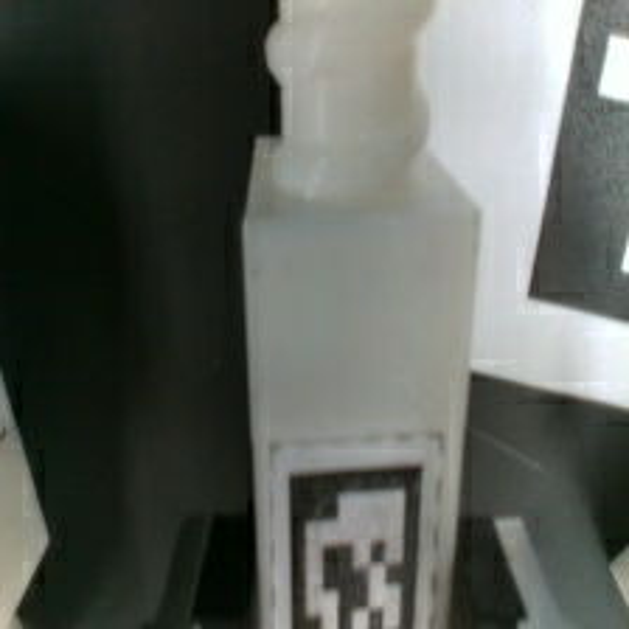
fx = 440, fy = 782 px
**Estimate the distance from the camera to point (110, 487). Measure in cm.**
11.3 cm

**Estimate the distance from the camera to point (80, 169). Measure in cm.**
9.6 cm

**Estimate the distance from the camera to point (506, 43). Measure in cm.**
8.9 cm

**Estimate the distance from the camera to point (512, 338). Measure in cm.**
10.3 cm

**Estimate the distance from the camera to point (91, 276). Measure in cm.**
10.1 cm

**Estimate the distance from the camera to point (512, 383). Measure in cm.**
10.5 cm

